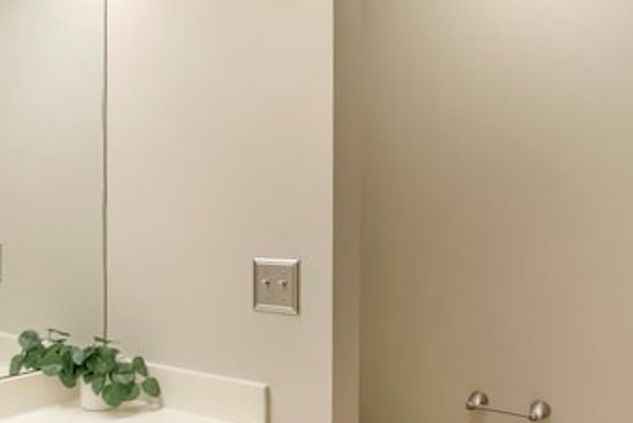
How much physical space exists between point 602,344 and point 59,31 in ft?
5.90

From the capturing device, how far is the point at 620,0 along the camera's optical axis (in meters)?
2.07

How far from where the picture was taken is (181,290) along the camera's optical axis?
1.62 meters

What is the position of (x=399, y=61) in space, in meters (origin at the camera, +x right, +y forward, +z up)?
(0.28, 2.44, 0.53)

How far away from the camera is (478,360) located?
228cm

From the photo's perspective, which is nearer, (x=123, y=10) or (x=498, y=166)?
(x=123, y=10)

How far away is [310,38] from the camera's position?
1438 mm

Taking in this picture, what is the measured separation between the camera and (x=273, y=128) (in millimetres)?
1489

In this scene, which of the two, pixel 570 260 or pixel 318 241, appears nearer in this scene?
pixel 318 241

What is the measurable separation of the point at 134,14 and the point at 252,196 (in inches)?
24.8

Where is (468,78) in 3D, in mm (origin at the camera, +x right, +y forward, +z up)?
(491, 2307, 440)

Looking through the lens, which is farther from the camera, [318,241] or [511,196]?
[511,196]

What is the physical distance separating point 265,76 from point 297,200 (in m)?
0.29

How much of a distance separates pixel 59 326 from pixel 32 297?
106 mm

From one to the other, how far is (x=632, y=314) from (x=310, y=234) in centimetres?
112

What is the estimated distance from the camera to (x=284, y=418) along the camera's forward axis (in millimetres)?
1471

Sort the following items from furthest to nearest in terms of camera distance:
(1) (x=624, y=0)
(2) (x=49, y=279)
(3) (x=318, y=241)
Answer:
(1) (x=624, y=0)
(2) (x=49, y=279)
(3) (x=318, y=241)

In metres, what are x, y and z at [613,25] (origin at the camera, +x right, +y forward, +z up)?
(0.85, 2.08, 0.54)

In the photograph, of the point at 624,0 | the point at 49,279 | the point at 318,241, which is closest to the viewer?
the point at 318,241

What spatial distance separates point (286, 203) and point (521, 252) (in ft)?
3.37

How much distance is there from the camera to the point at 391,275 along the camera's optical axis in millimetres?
2439

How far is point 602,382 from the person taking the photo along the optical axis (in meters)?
2.09

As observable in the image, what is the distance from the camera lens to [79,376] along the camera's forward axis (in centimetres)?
158
